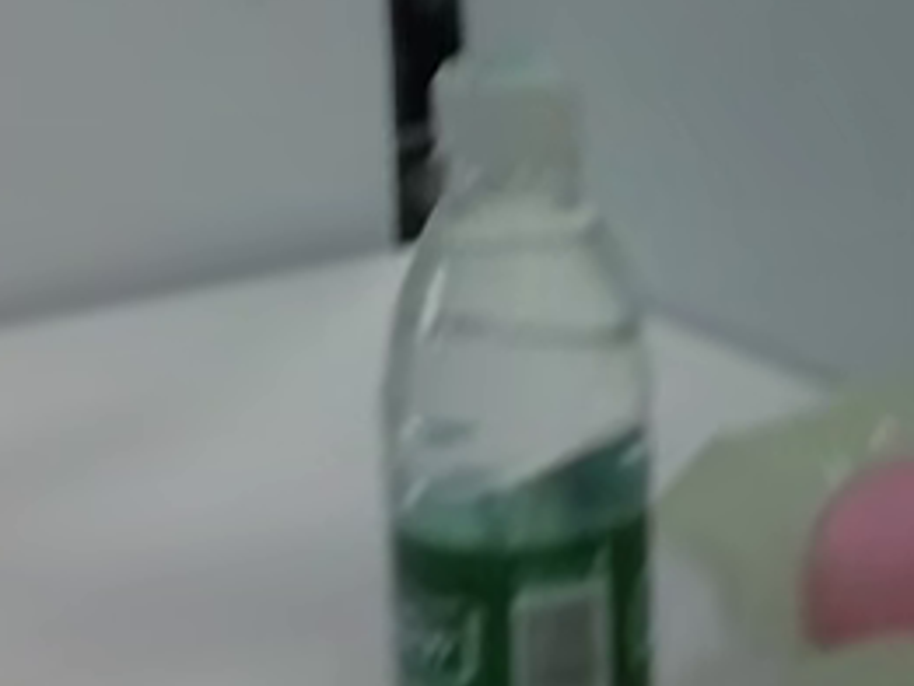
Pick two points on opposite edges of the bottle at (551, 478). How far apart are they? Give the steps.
Physical size ≈ 5.5 cm
Edges: (390, 480), (649, 478)
Size in pixels = sqrt((649 - 390)^2 + (480 - 478)^2) = 259 px
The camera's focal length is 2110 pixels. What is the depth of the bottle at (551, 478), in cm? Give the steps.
Distance = focal length * physical size / size in pixels = 2110 * 5.5 / 259 = 44.8 cm
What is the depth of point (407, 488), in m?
0.448
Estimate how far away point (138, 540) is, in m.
0.662
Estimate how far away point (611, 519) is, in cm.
44.7
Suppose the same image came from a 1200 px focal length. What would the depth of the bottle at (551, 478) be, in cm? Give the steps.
Distance = focal length * physical size / size in pixels = 1200 * 5.5 / 259 = 25.5 cm
